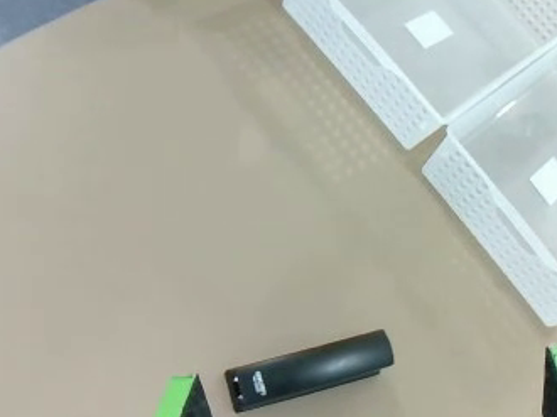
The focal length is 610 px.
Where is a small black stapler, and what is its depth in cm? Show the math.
Pixel: (309, 370)
Opposite edges: (230, 392), (392, 349)
Apparent size = sqrt((392 - 230)**2 + (392 - 349)**2) = 168 px
Actual size ~ 11.9 cm
Depth = focal length * actual size / apparent size = 610 * 11.9 / 168 = 43.2 cm
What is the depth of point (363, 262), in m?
0.51
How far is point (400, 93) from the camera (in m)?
0.52
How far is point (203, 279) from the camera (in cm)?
46.2
